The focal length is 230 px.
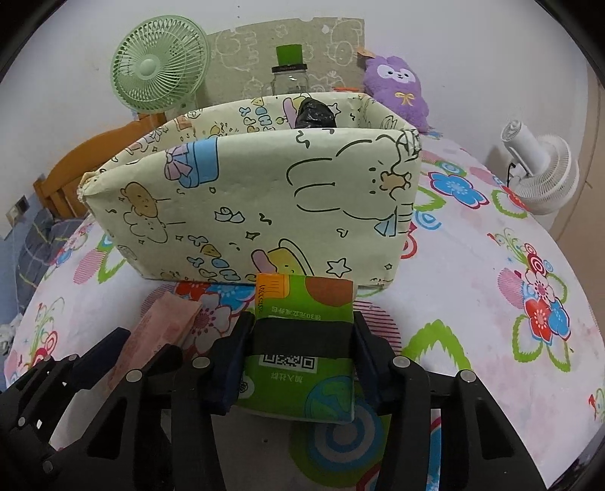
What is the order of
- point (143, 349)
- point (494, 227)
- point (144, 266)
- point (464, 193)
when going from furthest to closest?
point (464, 193) → point (494, 227) → point (144, 266) → point (143, 349)

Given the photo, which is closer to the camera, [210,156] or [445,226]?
[210,156]

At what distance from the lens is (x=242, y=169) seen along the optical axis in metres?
0.086

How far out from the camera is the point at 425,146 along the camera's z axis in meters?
0.326

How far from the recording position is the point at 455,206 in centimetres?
19.9

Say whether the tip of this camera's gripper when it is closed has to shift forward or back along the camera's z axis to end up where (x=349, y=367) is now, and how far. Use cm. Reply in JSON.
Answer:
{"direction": "back", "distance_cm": 4.3}

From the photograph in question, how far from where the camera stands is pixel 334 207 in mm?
98

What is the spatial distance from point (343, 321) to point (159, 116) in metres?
0.695

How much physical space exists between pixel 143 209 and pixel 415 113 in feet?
1.636

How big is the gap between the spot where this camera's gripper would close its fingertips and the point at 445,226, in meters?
0.152

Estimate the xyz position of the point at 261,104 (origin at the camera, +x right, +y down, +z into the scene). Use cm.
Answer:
(-3.8, -14.8, 18.5)

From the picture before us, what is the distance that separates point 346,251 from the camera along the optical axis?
0.116 meters

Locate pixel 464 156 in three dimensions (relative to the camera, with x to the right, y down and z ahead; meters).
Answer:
(0.289, -0.181, 0.306)

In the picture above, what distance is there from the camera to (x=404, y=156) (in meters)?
0.076

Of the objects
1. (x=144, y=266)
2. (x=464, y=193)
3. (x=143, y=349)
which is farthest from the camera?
(x=464, y=193)

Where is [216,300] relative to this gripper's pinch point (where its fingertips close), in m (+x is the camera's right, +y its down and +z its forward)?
(-0.057, -0.009, 0.017)

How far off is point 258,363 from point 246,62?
24.88 inches

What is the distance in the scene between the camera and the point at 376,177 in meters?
0.084

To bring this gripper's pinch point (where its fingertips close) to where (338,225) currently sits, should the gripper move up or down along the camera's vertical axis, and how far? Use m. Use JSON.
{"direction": "up", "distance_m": 0.052}

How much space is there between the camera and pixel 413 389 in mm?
59

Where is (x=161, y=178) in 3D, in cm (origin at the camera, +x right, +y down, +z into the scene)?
(-6.3, -3.6, 8.7)

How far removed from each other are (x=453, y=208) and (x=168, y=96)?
19.18 inches

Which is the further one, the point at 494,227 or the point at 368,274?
the point at 494,227

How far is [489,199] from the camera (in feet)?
0.682

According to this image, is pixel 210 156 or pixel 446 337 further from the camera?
pixel 446 337

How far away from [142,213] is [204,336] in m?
0.081

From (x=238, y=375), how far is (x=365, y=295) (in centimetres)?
8.9
